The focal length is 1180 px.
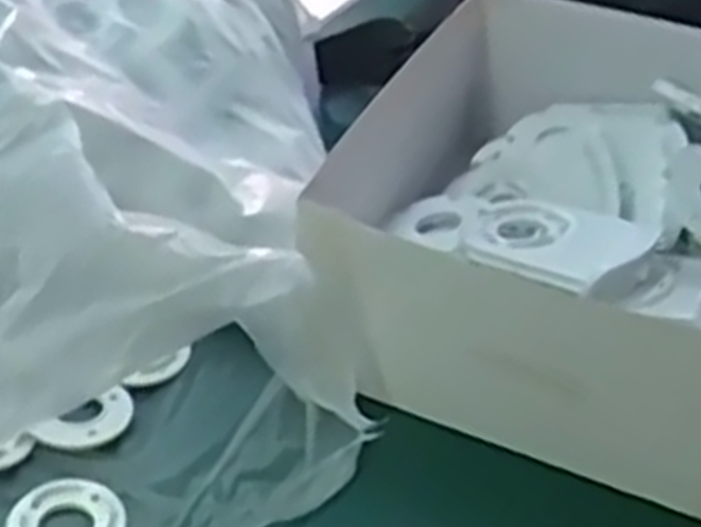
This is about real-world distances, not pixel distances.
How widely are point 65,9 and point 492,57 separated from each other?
0.724 feet

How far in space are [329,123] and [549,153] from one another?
0.16m

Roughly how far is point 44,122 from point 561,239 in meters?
0.22

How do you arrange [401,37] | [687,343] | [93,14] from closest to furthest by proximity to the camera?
[687,343] < [93,14] < [401,37]

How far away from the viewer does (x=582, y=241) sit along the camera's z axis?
1.641 ft

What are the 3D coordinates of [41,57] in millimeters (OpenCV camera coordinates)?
(-129, -86, 493)

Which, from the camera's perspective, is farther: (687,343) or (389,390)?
(389,390)

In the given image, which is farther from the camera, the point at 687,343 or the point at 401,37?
the point at 401,37

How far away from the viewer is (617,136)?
55.7cm

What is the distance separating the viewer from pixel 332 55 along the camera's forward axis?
698 millimetres

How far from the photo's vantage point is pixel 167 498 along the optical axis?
1.507 ft

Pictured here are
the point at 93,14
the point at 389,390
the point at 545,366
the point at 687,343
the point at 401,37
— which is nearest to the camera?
the point at 687,343

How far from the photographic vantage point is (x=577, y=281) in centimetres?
47.7

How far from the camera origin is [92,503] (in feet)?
1.49

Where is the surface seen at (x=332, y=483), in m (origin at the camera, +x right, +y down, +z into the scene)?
(-0.007, 0.086, 0.461)

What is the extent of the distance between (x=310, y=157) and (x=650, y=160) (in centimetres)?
15.5

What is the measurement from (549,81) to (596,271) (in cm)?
17.4

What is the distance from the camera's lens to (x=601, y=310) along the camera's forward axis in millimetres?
421

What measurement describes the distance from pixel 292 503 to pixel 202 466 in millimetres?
42

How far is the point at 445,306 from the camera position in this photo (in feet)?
1.47

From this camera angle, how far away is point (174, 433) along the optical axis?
48.0 cm

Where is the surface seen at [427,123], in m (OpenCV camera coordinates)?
(0.040, -0.072, 0.616)

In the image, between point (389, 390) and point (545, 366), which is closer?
point (545, 366)
